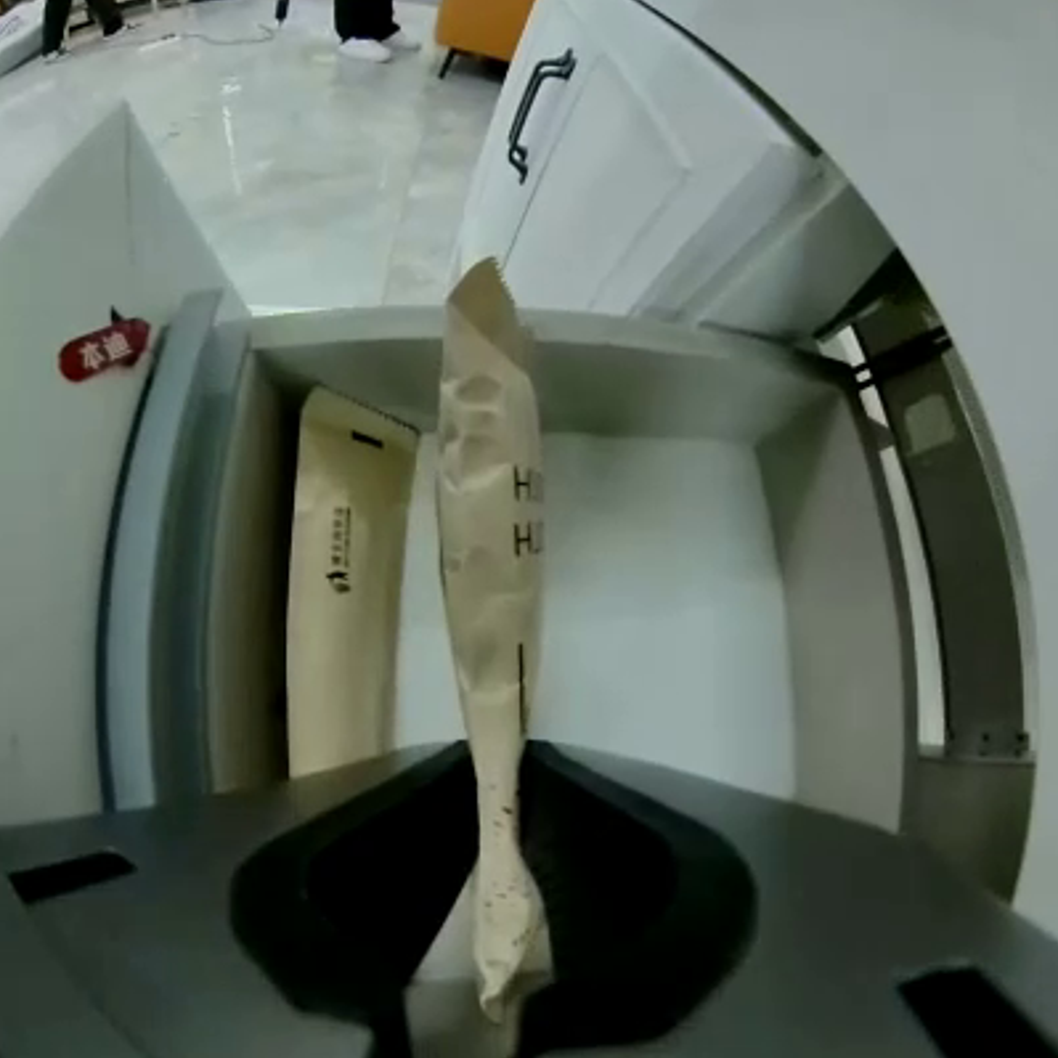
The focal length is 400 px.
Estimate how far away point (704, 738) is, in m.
0.145
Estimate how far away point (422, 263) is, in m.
0.740
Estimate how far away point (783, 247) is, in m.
0.092
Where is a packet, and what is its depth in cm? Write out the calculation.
Position in the image: (489, 518)
Opposite edges: (449, 642), (537, 640)
Size in pixels = √((537 − 449)² + (642 − 640)²) = 88 px
Physical size ≈ 2.3 cm
Distance from the camera = focal length × physical size ÷ size in pixels = 400 × 2.3 ÷ 88 = 10.5 cm
